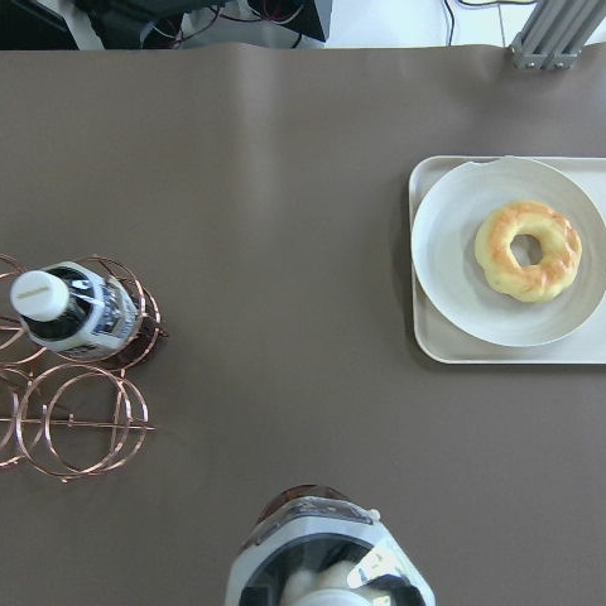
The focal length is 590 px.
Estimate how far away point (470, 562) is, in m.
0.533
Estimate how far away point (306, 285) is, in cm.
59.4
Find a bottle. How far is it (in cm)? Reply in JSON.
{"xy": [80, 314], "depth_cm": 39.4}
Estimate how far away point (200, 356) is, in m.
0.575
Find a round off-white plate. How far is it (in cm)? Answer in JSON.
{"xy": [458, 202], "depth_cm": 60.9}
